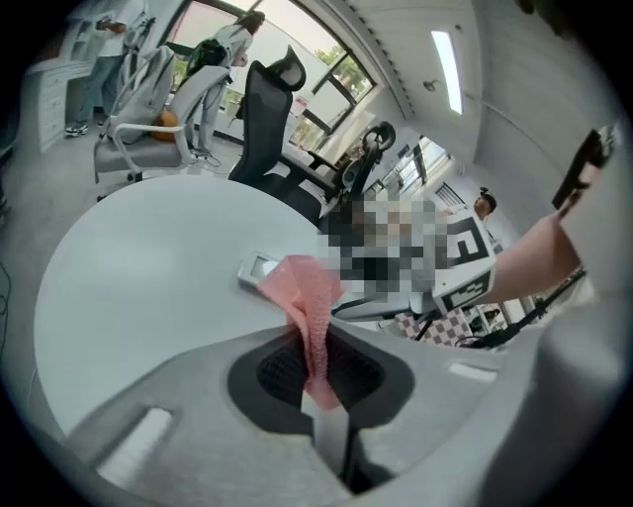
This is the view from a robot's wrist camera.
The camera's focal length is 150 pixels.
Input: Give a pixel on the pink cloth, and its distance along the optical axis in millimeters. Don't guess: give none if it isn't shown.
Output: x=308, y=298, 97 millimetres
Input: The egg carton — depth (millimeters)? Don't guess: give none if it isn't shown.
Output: none
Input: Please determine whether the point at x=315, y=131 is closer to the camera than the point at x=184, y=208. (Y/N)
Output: N
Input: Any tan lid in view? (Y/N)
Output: N
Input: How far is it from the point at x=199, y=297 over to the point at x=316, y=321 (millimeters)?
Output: 131
